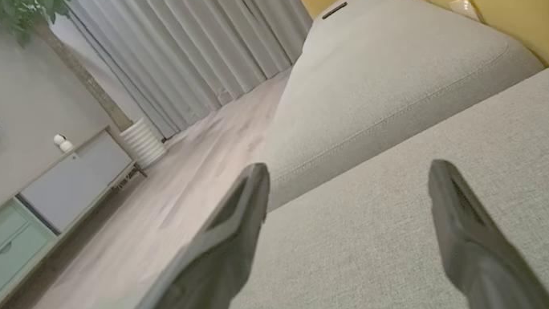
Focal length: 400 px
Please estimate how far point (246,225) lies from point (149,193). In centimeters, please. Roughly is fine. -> ~286 cm
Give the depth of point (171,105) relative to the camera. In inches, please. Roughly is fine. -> Looks like 169 in.
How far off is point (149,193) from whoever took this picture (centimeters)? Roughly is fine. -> 282 cm, roughly.
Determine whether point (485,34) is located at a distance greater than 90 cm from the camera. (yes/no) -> No
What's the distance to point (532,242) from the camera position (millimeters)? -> That's 223 mm.
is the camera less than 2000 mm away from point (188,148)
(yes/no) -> No
